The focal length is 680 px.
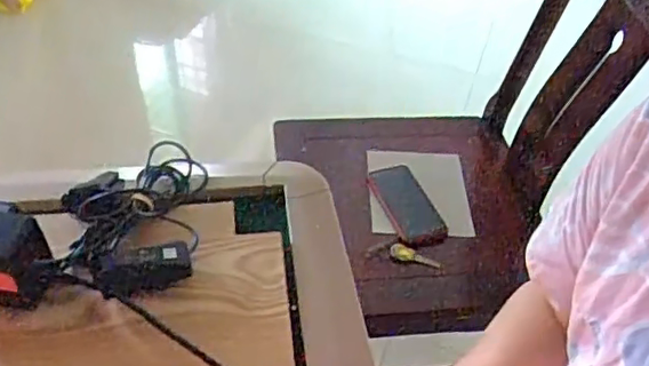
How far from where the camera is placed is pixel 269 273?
58.4 centimetres

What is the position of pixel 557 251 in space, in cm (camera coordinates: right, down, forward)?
(13.5, 3.9, 39.2)

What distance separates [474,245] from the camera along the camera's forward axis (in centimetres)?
106.0

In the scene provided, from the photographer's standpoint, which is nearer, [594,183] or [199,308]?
[594,183]

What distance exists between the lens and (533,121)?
1.087m

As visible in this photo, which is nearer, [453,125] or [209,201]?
[209,201]

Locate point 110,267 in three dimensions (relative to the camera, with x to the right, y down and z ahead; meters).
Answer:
(-0.173, 0.068, 0.547)

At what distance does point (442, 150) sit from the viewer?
4.128 feet

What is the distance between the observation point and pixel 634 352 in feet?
1.012

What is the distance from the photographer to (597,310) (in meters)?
0.343

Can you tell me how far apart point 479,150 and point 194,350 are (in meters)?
0.860

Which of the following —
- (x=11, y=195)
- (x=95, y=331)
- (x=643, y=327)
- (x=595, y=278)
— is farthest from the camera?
(x=11, y=195)

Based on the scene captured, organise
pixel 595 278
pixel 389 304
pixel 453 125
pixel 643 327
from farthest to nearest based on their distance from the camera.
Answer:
1. pixel 453 125
2. pixel 389 304
3. pixel 595 278
4. pixel 643 327

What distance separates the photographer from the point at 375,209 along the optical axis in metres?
1.089

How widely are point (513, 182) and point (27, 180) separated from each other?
74.0 cm

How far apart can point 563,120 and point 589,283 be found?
75.8 cm

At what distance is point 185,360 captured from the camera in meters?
0.511

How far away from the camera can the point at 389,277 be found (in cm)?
102.3

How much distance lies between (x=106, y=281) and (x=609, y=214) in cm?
38.5

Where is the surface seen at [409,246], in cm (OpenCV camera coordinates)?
(13.3, 9.9, 105.8)

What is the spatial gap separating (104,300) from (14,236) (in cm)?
8.8

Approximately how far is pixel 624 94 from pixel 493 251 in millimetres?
298
